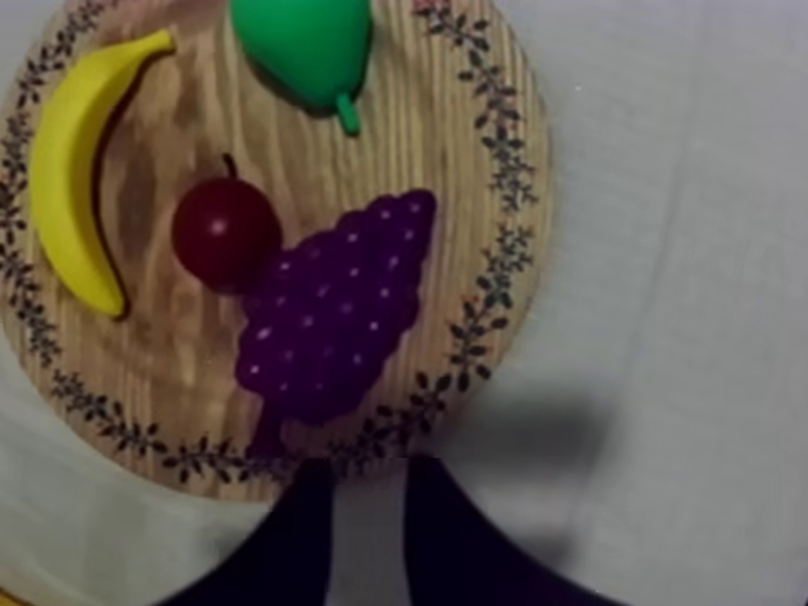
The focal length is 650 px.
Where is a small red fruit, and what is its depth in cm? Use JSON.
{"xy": [226, 223], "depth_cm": 28.8}
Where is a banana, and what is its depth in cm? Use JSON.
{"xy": [91, 88], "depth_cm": 32.0}
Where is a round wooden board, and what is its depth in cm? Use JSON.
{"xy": [132, 374], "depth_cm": 34.8}
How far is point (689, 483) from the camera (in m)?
0.297
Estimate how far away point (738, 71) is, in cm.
27.5
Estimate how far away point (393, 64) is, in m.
0.310
